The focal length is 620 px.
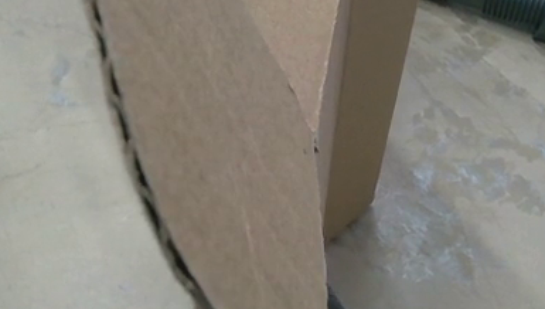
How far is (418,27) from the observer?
573mm

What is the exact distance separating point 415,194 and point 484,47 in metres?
0.193

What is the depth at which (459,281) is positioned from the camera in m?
0.390

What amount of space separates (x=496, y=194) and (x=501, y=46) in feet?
0.586

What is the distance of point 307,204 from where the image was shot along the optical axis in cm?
8.8

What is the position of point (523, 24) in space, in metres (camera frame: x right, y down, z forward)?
(0.232, -0.119, 0.554)

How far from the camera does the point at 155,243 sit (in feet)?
1.369

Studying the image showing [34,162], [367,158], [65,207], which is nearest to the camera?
[367,158]

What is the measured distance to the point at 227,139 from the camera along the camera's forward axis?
0.076 m

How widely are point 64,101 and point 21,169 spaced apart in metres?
0.074

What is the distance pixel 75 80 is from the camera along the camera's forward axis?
53.1cm

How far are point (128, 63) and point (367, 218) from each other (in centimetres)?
37.4

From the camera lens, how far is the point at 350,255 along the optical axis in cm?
40.6

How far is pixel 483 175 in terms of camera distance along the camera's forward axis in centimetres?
45.0

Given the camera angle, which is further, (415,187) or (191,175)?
(415,187)

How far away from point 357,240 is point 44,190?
22.6cm

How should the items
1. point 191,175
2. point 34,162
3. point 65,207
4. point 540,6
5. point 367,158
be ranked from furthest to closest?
point 540,6, point 34,162, point 65,207, point 367,158, point 191,175

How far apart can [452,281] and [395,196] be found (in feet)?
0.249

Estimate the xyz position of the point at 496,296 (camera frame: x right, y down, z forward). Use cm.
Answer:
(14.3, 9.1, 38.2)

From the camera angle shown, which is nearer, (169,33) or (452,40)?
(169,33)

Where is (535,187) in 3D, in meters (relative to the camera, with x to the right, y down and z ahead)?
(0.195, 0.025, 0.440)

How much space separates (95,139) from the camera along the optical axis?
483 mm

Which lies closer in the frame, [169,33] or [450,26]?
[169,33]
